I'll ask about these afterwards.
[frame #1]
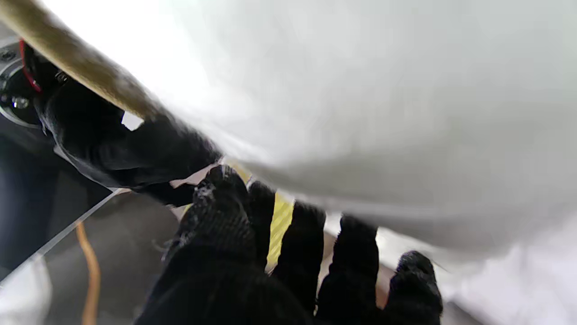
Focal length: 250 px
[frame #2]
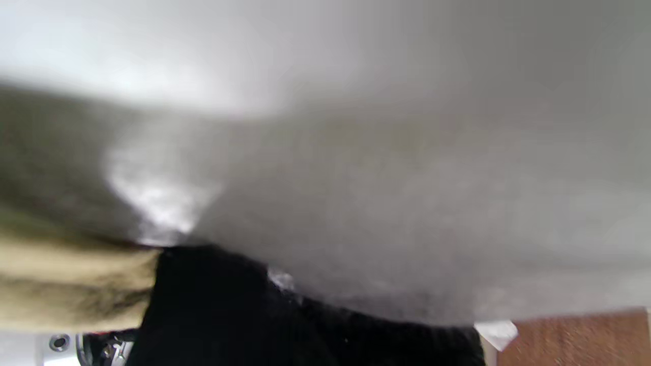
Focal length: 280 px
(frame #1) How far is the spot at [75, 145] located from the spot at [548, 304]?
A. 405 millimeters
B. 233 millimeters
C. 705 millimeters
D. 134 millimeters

A

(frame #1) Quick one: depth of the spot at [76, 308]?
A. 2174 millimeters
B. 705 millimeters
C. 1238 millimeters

B

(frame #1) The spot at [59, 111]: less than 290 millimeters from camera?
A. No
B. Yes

B

